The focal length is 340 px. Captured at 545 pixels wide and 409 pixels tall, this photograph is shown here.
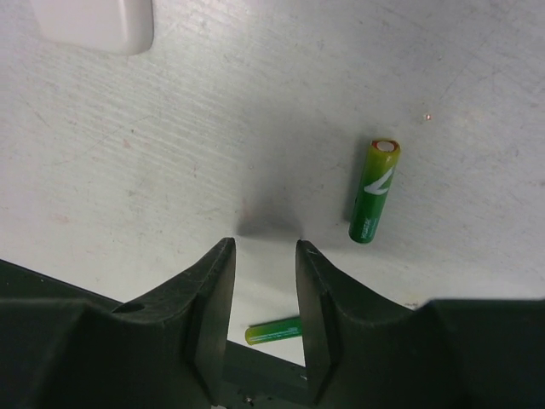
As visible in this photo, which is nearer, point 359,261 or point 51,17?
point 51,17

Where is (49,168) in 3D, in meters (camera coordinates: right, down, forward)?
(-0.100, -0.016, 0.149)

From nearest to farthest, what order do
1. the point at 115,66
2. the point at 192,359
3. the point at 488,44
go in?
1. the point at 192,359
2. the point at 488,44
3. the point at 115,66

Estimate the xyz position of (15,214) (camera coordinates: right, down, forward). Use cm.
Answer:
(-13.7, 0.6, 17.7)

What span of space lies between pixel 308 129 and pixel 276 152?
0.015 m

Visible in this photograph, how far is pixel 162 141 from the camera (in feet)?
0.422

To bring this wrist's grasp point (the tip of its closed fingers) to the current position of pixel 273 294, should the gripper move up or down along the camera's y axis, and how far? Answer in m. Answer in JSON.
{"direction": "down", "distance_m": 0.032}

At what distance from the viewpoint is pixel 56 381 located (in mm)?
31

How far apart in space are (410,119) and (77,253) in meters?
0.187

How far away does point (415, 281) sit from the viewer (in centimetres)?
15.9

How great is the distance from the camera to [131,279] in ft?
0.662

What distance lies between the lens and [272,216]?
0.478 feet

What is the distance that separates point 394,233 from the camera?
0.140 meters

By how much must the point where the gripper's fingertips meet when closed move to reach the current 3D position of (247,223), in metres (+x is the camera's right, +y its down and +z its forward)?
(-0.008, -0.010, 0.002)

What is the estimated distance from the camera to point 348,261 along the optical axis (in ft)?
0.514

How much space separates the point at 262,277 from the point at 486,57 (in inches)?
5.23

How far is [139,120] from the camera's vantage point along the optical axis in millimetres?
124

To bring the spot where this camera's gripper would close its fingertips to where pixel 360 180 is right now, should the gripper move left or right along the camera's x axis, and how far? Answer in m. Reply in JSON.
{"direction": "right", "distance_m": 0.036}

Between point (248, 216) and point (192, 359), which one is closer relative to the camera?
point (192, 359)

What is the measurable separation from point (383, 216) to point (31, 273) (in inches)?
8.81

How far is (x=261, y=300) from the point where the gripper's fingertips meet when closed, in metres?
0.056

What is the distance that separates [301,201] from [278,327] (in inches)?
4.02

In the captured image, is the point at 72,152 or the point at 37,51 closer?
the point at 37,51

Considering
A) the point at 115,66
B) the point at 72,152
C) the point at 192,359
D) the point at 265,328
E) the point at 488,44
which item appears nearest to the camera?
the point at 192,359

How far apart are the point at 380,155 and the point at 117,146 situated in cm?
10.1

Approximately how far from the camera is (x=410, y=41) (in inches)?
3.61

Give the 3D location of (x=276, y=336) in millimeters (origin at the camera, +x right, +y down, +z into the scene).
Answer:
(3, 82, 206)
